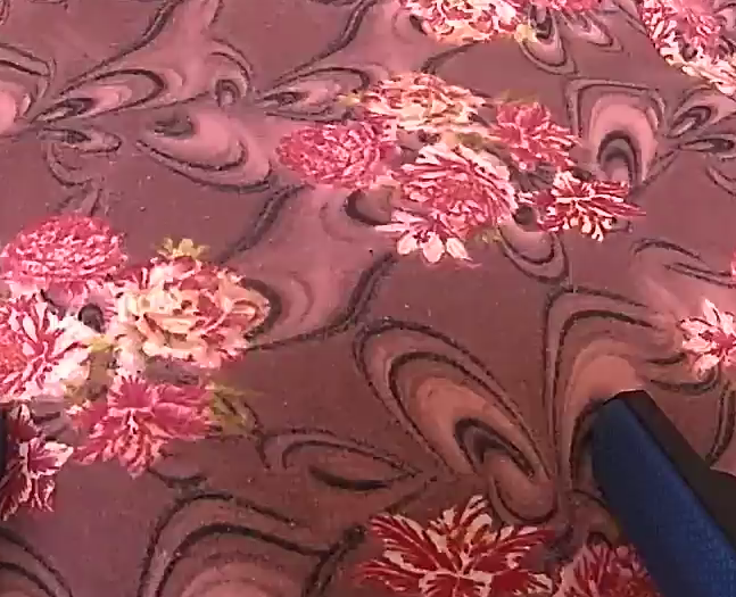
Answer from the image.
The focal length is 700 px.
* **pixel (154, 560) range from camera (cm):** 9
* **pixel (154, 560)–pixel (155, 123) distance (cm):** 9
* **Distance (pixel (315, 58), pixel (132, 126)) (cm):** 4
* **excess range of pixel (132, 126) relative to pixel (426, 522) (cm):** 3
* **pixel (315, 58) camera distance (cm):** 15
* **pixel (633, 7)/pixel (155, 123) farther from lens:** pixel (633, 7)
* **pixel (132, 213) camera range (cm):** 12
